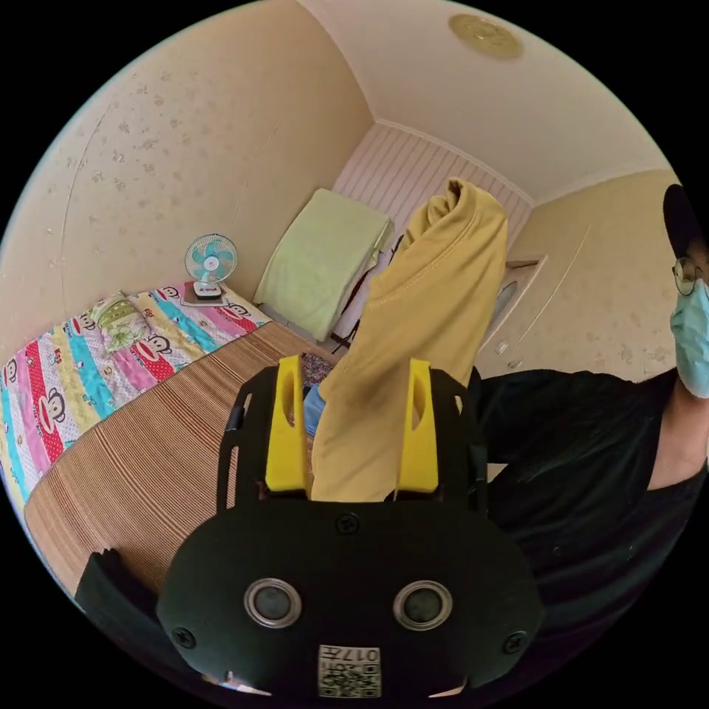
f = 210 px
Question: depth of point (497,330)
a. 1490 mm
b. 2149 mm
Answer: a. 1490 mm

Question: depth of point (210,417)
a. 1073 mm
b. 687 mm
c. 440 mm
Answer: b. 687 mm

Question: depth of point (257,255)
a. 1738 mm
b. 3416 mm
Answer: a. 1738 mm

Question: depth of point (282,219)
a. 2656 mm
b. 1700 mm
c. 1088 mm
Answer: b. 1700 mm

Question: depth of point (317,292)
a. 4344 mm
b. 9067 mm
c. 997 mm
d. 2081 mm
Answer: d. 2081 mm

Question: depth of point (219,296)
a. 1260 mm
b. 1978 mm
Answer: a. 1260 mm

